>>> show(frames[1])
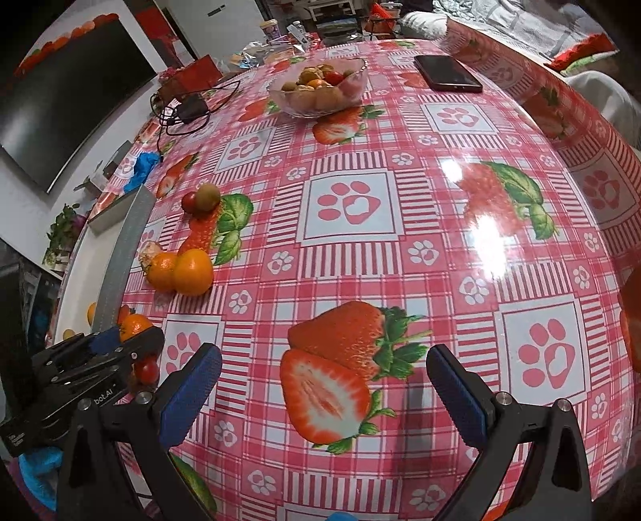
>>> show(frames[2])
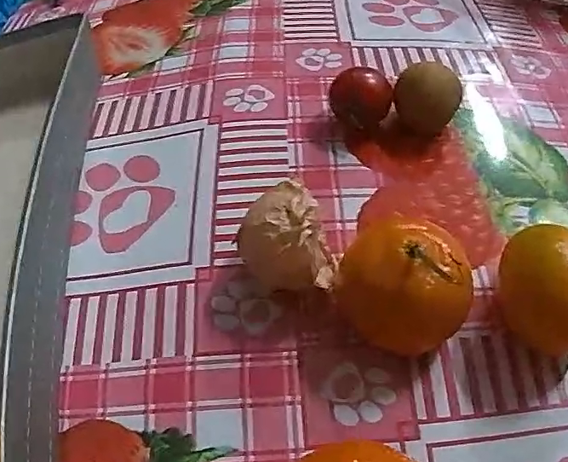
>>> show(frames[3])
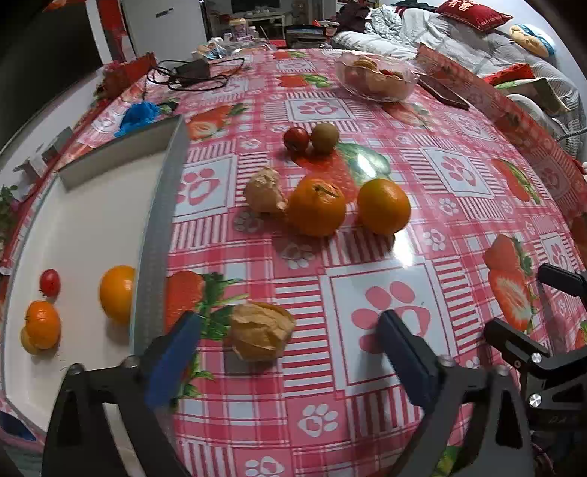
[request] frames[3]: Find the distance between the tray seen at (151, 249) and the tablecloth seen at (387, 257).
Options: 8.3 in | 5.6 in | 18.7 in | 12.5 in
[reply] 5.6 in
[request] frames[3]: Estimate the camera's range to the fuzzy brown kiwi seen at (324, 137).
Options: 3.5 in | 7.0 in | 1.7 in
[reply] 7.0 in
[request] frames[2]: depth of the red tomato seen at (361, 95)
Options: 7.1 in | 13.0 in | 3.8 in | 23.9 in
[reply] 7.1 in
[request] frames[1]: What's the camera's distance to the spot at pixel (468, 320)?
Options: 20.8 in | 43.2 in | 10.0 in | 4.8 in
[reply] 4.8 in
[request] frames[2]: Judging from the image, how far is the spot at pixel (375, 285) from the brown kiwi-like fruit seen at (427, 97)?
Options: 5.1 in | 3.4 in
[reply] 3.4 in
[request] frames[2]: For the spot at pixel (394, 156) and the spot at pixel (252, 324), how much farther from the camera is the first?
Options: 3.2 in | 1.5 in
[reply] 1.5 in
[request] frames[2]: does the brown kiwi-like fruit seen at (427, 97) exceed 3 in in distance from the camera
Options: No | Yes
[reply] Yes
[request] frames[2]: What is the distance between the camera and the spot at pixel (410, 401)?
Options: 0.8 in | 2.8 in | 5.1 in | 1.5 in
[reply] 5.1 in
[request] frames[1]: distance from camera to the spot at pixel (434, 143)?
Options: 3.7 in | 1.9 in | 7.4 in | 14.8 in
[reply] 7.4 in
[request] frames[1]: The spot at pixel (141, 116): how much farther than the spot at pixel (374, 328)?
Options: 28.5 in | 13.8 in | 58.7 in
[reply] 58.7 in
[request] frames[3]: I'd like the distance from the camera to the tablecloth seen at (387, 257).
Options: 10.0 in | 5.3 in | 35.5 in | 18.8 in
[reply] 5.3 in
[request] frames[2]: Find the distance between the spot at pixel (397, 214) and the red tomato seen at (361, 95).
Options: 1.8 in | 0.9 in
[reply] 1.8 in
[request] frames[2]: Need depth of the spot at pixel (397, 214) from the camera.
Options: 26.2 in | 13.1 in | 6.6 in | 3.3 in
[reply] 6.6 in
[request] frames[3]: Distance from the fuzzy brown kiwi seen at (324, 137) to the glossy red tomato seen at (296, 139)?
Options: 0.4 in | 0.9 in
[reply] 0.9 in
